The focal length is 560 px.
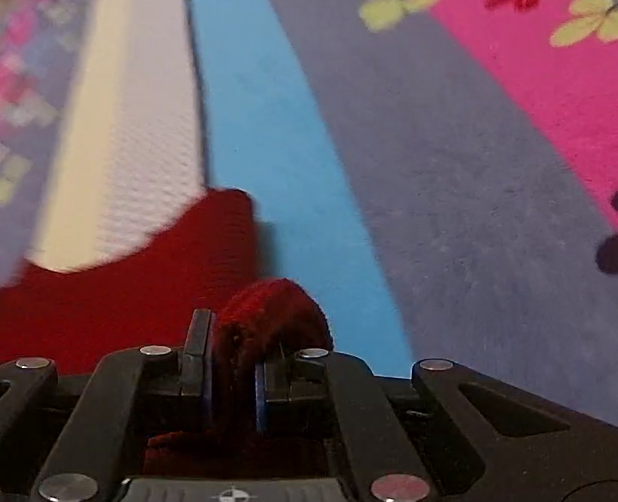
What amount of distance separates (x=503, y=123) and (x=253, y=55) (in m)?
0.29

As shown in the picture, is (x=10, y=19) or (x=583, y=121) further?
(x=10, y=19)

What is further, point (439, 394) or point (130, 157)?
point (130, 157)

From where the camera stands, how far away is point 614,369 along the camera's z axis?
22.7 centimetres

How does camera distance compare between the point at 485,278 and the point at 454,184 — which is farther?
the point at 454,184

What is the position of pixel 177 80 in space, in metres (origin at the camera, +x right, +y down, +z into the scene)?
(-0.141, -0.185, 0.582)

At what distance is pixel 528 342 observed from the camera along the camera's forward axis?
0.838ft

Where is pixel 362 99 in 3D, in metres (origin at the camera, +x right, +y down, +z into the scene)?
(0.042, -0.114, 0.420)

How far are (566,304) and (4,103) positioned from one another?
927mm

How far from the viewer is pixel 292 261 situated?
0.35 metres

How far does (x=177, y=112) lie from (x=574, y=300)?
16.43 inches

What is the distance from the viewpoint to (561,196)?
292 mm

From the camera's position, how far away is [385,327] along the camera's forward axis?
29.7 centimetres

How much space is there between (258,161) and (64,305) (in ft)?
0.59

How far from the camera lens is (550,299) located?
0.26 meters

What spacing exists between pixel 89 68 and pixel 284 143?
1.538 feet

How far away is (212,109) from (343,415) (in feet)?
1.53

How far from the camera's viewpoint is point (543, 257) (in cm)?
27.7

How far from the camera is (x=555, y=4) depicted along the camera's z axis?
1.266 feet

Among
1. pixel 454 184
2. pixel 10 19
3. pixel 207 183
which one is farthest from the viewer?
pixel 10 19

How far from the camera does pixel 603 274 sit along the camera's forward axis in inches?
10.06

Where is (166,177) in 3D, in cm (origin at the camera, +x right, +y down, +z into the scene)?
(-12.3, -6.4, 47.8)

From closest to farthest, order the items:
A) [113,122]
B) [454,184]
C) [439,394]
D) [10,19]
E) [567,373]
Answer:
[439,394]
[567,373]
[454,184]
[113,122]
[10,19]
